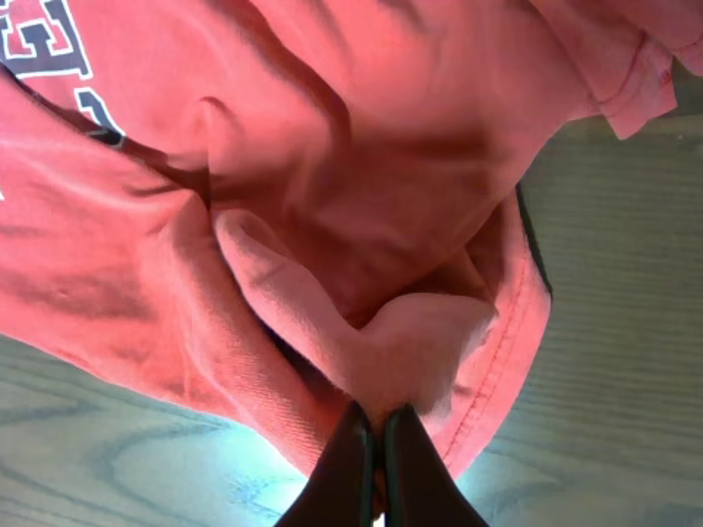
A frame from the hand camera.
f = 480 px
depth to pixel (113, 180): 9.1 inches
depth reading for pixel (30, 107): 8.8 inches
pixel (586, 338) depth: 9.1 inches
